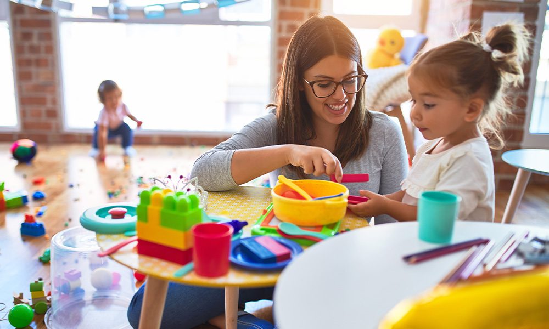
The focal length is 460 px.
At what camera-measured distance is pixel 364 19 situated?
342 cm

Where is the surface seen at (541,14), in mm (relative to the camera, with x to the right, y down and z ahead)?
(1543, -869, 2672)

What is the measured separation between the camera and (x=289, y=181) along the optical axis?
93 cm

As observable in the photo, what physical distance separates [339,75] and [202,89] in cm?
289

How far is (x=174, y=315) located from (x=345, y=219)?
0.61 metres

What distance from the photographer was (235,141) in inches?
46.9

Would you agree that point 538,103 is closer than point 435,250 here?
No

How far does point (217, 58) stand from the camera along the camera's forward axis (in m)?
3.83

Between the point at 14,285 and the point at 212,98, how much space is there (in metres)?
2.58

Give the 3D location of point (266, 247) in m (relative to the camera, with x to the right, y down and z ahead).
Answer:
(-0.01, 0.12, 0.69)

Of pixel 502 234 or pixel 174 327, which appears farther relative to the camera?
pixel 174 327

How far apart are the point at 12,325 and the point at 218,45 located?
9.43ft

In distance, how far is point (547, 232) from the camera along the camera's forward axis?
2.38 feet

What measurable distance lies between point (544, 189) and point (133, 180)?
8.31 feet

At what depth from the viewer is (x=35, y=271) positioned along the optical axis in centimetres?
165

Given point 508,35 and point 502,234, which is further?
point 508,35

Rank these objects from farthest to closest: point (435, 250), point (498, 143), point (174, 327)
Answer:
point (498, 143) > point (174, 327) > point (435, 250)

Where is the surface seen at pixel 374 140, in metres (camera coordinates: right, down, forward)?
(0.28, -0.07, 1.27)

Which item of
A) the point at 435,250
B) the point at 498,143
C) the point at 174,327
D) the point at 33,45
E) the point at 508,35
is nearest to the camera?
the point at 435,250

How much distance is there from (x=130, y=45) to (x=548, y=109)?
3149mm

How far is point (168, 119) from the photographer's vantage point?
3.95m

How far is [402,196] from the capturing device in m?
1.08

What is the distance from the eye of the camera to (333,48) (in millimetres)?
1159
